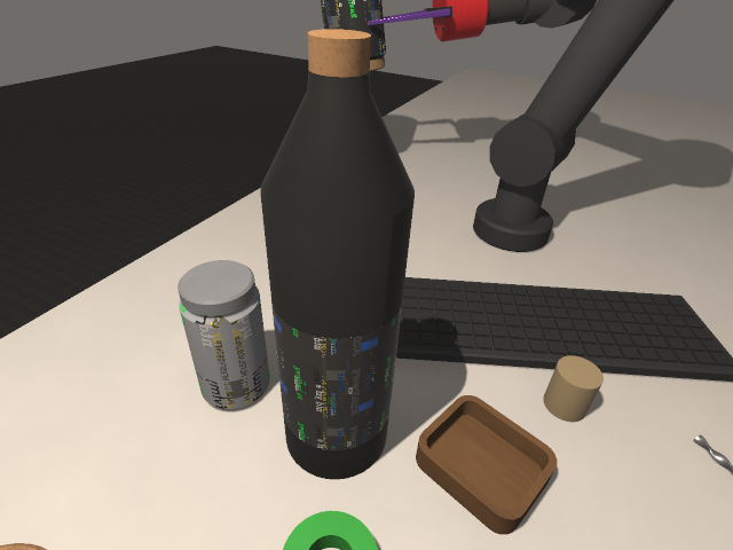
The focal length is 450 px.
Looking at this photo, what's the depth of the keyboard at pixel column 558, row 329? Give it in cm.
49.4 centimetres
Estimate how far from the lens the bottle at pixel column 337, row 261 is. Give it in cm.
23.6 centimetres
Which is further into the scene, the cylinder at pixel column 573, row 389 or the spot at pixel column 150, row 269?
the spot at pixel column 150, row 269
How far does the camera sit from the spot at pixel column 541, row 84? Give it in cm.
152.4 centimetres
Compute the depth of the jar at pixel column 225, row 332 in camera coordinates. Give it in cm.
35.0 centimetres
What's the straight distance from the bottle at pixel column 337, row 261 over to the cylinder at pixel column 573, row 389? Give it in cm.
27.2 centimetres
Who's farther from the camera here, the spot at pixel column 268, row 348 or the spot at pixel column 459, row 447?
the spot at pixel column 268, row 348
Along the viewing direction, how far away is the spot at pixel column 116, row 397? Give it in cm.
41.5 centimetres
